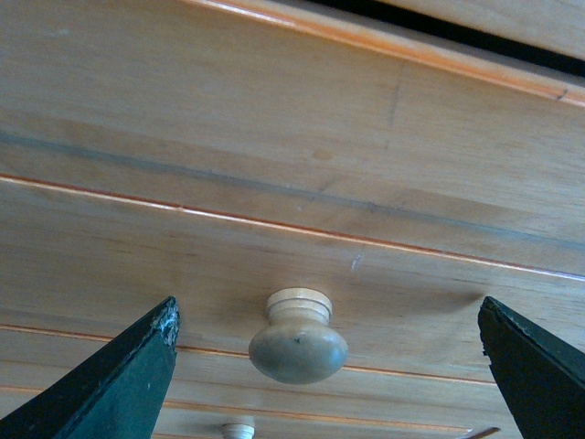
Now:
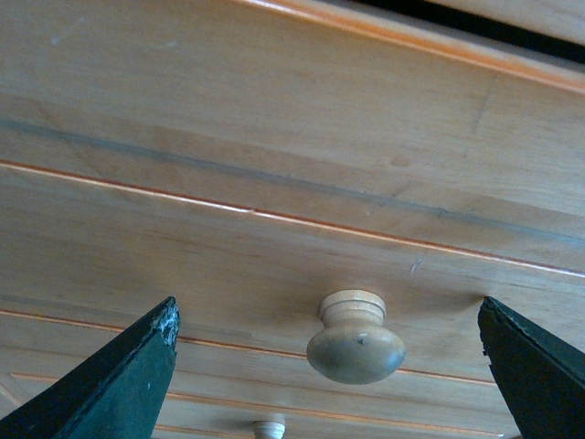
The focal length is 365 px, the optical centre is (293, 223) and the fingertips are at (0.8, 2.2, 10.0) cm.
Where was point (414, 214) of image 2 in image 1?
[346, 209]
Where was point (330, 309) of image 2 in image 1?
[273, 308]
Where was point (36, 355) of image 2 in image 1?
out of view
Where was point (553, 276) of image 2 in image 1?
[494, 270]
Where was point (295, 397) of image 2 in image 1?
[260, 398]
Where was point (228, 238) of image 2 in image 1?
[160, 236]
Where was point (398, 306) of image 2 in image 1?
[345, 304]
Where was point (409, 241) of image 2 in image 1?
[345, 237]
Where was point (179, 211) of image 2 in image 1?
[105, 209]
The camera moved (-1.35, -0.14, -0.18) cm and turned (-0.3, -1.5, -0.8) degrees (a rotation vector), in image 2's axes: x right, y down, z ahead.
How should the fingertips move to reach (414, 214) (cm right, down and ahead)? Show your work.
In image 1: (346, 209)
Lens distortion: small
With the camera's turn undone = (346, 209) rotated by (0.3, 1.5, 0.8) degrees = (356, 208)
Shift in x = 356 − 414 = -58 px
Pixels from centre = 356 − 293 = 63 px
Depth = (focal length × move right − pixels from centre × move ahead) ÷ shift = (365 × (-1.35) − 63 × (-0.18)) ÷ (-58) = (-492.75 − (-11.34)) ÷ (-58) = -481.41 ÷ (-58) = 8.3 cm
Right of the camera = (x − centre x) × depth ÷ focal length = (414 − 293) × 8.3 ÷ 365 = 2.8 cm
Down from the camera = (y − centre y) × depth ÷ focal length = (214 − 223) × 8.3 ÷ 365 = -0.2 cm
Offset = (right, down, depth) − fingertips = (2.8, -0.2, 8.3) − (0.8, 2.2, 10.0) = (2.0, -2.4, -1.7) cm
If I closed now, would that point be between the fingertips? no
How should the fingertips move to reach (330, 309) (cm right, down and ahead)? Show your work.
In image 1: (273, 308)
Lens distortion: small
With the camera's turn undone = (273, 308) rotated by (0.3, 1.5, 0.8) degrees = (281, 306)
Shift in x = 281 − 330 = -49 px
Pixels from centre = 281 − 293 = -12 px
Depth = (focal length × move right − pixels from centre × move ahead) ÷ shift = (365 × (-1.35) − (-12) × (-0.18)) ÷ (-49) = (-492.75 − 2.16) ÷ (-49) = -494.91 ÷ (-49) = 10.1 cm
Right of the camera = (x − centre x) × depth ÷ focal length = (330 − 293) × 10.1 ÷ 365 = 1.0 cm
Down from the camera = (y − centre y) × depth ÷ focal length = (309 − 223) × 10.1 ÷ 365 = 2.4 cm
Offset = (right, down, depth) − fingertips = (1.0, 2.4, 10.1) − (0.8, 2.2, 10.0) = (0.2, 0.2, 0.1) cm
If I closed now, would that point be between the fingertips? yes
